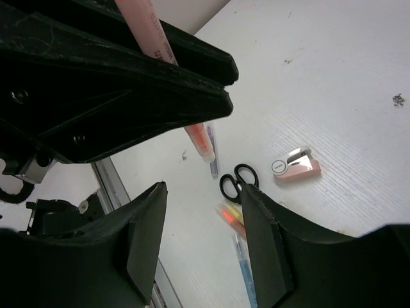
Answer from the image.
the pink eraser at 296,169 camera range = 14.2 inches.
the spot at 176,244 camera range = 16.5 inches.
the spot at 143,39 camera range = 3.2 inches.
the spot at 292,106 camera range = 17.1 inches.
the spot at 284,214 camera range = 3.7 inches.
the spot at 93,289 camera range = 2.4 inches.
